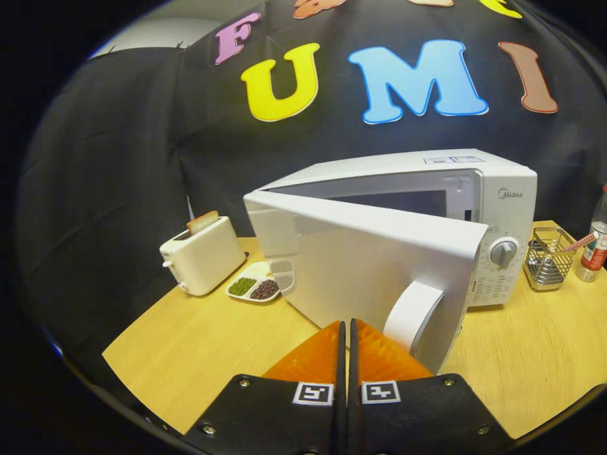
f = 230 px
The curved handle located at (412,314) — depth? 107 mm.
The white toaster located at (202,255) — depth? 527 mm.
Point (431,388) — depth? 52 mm.
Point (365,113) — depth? 537 mm.
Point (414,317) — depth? 106 mm.
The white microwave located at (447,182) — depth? 215 mm.
